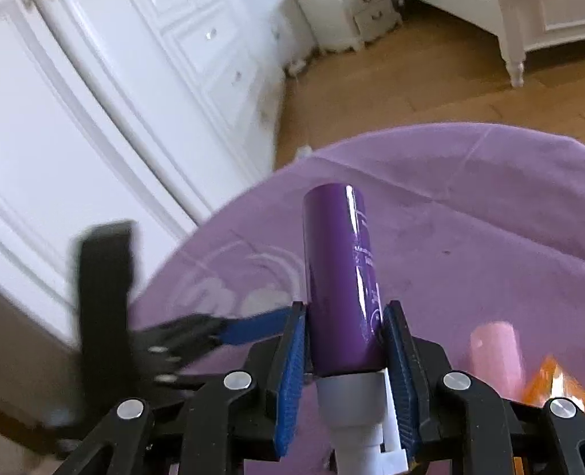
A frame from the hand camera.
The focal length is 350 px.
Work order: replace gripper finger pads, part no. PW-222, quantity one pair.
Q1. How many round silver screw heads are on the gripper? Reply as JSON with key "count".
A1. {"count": 4}

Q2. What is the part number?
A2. The part number is PW-222.

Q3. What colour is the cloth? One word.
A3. Purple

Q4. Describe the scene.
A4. A black gripper is around a shiny purple bottle-like object with a white end, above a surface covered in purple cloth. A pink object and a shiny orange item sit at the right, and a blurry black object is at the left. White furniture and a wooden floor are visible in the background.

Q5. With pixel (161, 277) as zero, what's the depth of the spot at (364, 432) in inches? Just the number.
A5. -11.2

